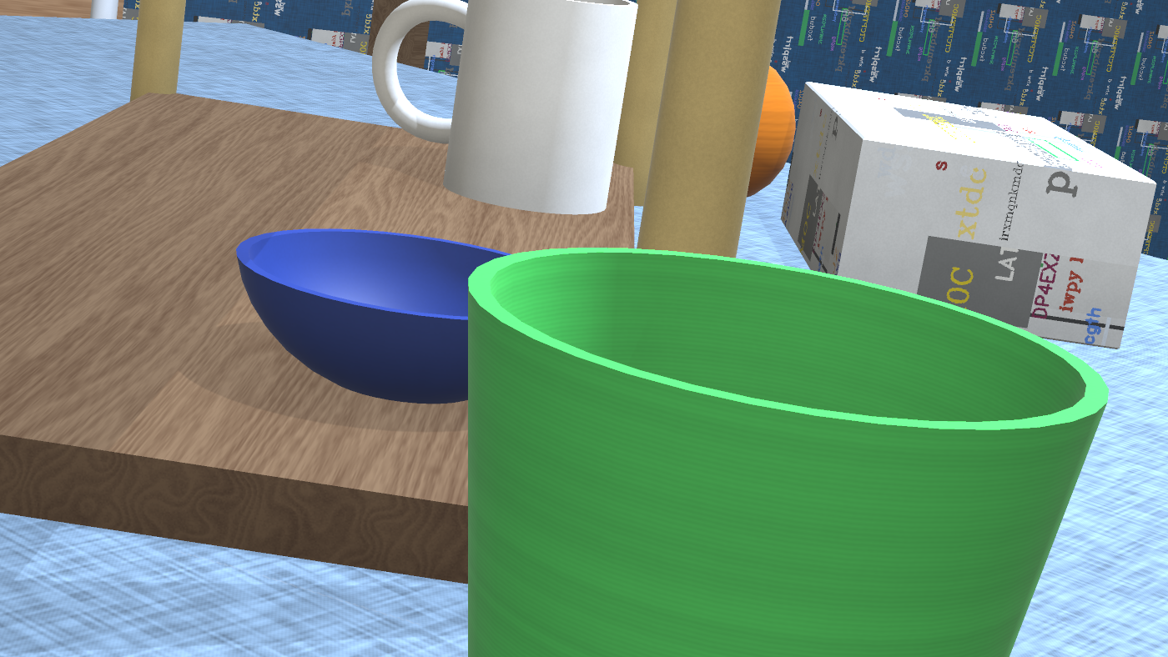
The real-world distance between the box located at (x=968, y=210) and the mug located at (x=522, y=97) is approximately 17.3 centimeters.
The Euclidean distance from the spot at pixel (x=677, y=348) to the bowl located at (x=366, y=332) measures 15.9 centimeters.
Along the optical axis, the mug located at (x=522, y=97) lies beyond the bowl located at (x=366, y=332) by 28.9 centimeters.
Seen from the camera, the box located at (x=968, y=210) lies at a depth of 74.2 centimeters.
